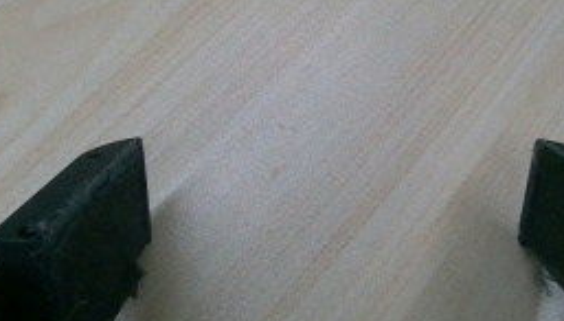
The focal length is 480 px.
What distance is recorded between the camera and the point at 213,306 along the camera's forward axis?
0.099m

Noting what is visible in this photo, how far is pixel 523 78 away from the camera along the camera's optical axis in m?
0.122

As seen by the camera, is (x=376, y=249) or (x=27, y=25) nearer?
(x=376, y=249)

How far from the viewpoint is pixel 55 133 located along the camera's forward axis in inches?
4.58

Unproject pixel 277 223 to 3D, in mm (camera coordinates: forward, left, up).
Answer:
(106, 1, -14)

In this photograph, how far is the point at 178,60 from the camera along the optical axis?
12.5 cm

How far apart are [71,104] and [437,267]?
0.312ft

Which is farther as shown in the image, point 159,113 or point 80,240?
point 159,113

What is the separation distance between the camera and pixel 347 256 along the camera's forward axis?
10.3 centimetres

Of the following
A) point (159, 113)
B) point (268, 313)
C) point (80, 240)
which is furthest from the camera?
point (159, 113)

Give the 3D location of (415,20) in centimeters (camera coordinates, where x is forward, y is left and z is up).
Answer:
(13.1, -3.7, 3.9)

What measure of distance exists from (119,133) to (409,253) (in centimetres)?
7.3

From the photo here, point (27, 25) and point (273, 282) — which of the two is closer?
point (273, 282)

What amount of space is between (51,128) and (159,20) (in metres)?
0.040

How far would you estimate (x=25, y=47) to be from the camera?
12.7cm

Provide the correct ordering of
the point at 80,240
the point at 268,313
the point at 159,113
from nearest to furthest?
the point at 80,240 < the point at 268,313 < the point at 159,113

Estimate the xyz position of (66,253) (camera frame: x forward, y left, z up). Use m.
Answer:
(0.065, 0.029, -0.012)

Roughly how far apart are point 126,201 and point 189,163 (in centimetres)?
3.2

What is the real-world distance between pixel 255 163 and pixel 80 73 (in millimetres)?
53

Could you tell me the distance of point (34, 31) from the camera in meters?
0.130

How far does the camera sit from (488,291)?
99 mm

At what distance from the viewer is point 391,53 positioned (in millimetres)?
126

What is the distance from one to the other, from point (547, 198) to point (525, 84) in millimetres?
49
